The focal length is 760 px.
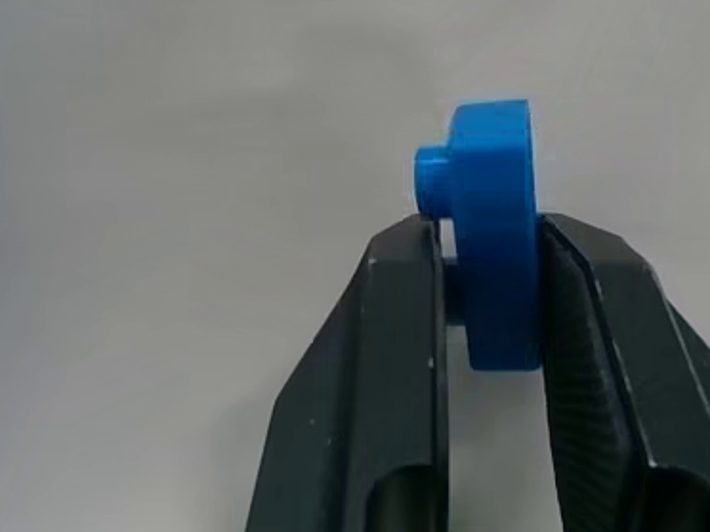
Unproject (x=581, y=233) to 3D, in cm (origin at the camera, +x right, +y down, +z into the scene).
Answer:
(2.6, -0.4, 8.6)

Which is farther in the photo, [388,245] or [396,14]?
[396,14]

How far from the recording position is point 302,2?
126mm

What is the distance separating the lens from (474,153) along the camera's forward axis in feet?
0.276

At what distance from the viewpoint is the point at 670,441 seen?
0.195ft

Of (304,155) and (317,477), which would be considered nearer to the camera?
(317,477)

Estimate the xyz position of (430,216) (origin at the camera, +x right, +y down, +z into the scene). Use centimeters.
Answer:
(0.9, -0.6, 8.9)

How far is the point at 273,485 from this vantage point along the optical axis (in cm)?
6.4

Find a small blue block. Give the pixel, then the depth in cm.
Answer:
[487,220], 8.6 cm

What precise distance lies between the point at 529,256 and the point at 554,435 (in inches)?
0.84

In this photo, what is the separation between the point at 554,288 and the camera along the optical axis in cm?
8.5

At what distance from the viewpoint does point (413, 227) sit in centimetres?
8.7

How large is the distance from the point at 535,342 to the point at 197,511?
57mm

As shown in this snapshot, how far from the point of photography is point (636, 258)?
0.256ft

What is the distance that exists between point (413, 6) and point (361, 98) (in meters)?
0.018

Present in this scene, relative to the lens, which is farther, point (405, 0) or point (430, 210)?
point (405, 0)

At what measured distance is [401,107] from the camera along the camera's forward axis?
0.120 m
